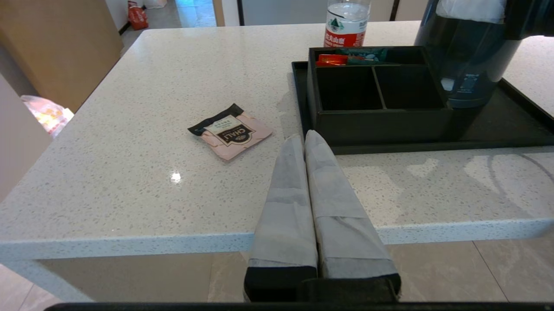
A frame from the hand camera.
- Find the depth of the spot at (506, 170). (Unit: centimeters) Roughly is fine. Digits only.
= 33
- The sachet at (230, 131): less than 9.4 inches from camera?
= nope
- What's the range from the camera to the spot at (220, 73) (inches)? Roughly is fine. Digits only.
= 20
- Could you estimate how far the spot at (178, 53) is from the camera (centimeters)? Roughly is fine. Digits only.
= 58
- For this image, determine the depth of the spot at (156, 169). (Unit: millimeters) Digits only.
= 350
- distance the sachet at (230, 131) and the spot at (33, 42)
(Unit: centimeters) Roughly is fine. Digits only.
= 174
